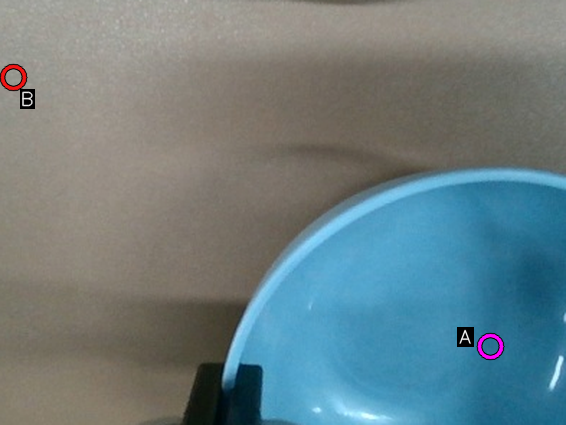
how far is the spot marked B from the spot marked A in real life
18.5 centimeters.

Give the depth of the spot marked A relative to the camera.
19.4 centimeters.

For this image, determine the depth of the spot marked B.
18.1 centimeters.

